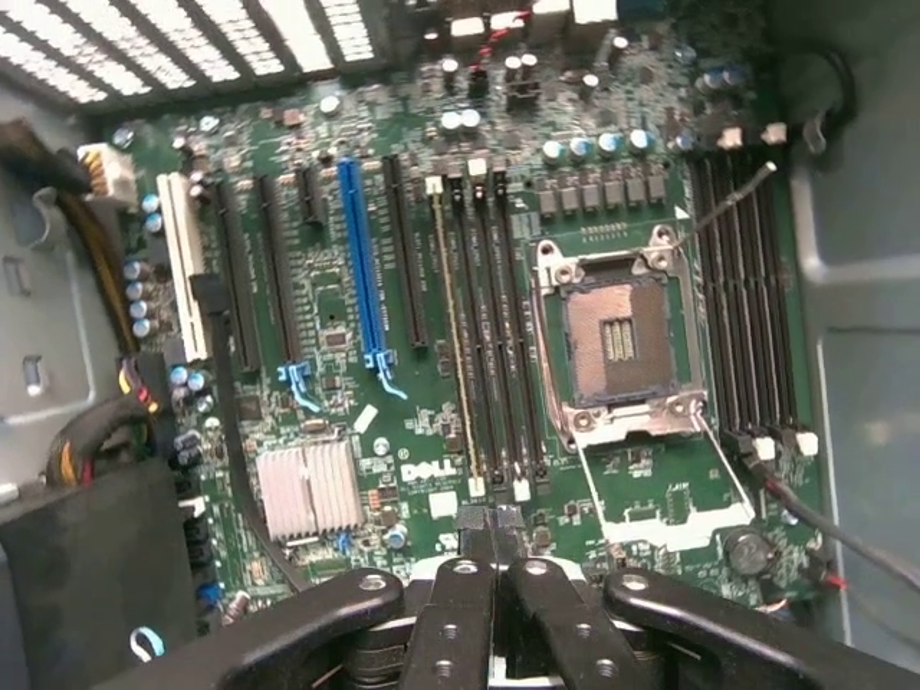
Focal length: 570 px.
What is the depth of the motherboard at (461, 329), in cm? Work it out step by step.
Physical size ≈ 30.6 cm
Endpoints: (169, 360), (798, 295)
Size in the image = sqrt((798 - 169)^2 + (360 - 295)^2) = 632 px
Distance from the camera = focal length * physical size / size in the image = 570 * 30.6 / 632 = 27.6 cm
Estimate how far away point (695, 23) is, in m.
0.267
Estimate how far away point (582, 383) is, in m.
0.273
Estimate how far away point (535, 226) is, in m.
0.272
